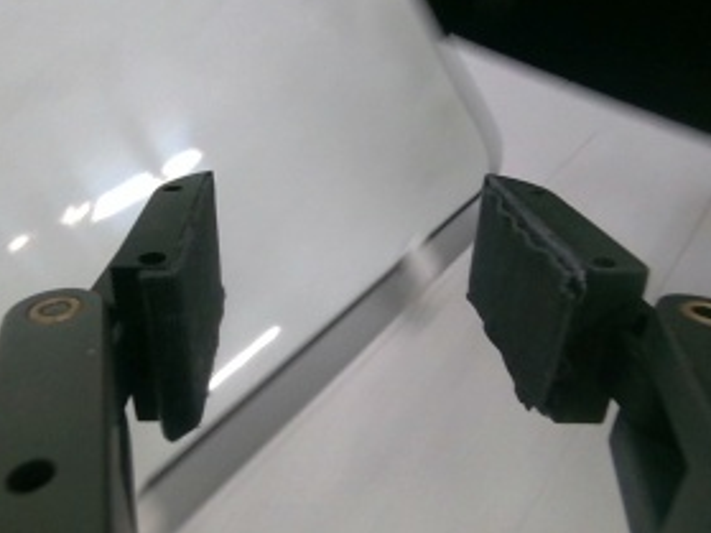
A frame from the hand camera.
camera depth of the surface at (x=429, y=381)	0.262 metres
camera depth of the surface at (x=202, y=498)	0.207 metres
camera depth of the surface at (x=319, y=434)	0.234 metres
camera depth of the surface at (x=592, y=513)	0.228 metres
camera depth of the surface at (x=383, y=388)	0.255 metres
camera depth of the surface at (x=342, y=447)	0.231 metres
